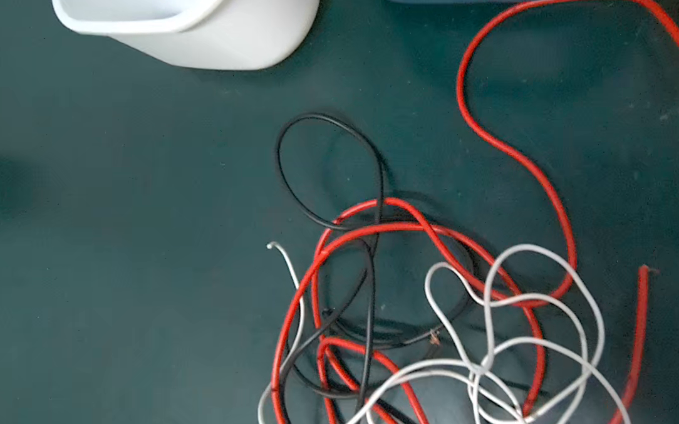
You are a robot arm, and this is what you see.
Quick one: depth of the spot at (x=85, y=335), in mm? 333 mm
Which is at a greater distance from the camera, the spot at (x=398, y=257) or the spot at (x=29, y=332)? the spot at (x=29, y=332)
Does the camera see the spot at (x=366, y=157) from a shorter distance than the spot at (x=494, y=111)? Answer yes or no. no
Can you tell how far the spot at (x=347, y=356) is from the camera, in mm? 213 mm
